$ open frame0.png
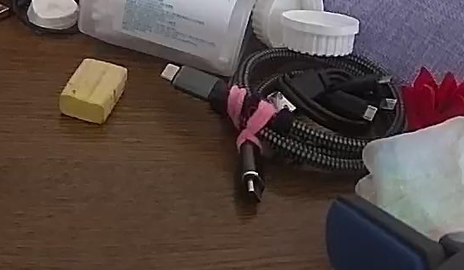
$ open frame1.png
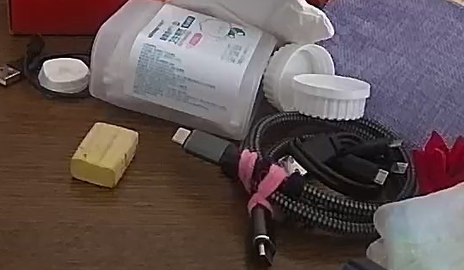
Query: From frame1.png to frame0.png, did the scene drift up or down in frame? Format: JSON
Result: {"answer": "up"}
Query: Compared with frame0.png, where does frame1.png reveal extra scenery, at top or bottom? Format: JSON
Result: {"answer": "top"}
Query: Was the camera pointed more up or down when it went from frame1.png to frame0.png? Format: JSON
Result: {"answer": "down"}
